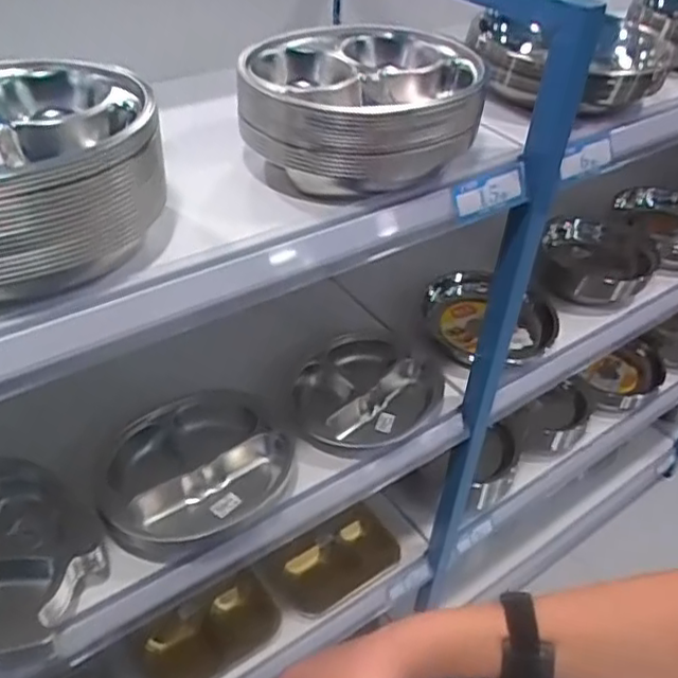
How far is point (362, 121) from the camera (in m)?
0.598
